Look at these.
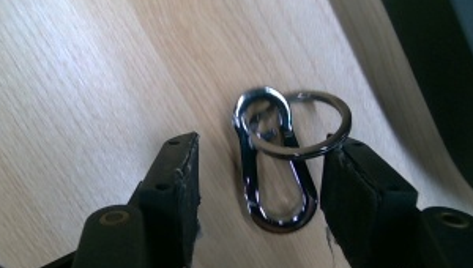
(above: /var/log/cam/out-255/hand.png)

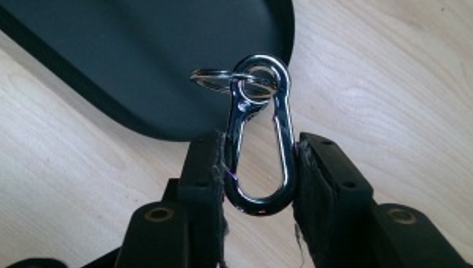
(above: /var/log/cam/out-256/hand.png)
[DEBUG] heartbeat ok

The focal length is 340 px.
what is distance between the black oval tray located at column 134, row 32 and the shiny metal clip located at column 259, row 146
12.5 centimeters.
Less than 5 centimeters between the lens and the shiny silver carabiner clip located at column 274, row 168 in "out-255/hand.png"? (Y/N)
N.
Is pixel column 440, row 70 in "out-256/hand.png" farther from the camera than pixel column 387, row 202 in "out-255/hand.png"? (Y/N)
Y.
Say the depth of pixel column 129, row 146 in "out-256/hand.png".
25.2 centimeters.
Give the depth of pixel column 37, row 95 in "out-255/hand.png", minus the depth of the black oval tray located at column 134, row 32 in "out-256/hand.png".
-14.5 centimeters.
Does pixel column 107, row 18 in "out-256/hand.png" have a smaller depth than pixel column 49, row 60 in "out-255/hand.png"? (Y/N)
N.
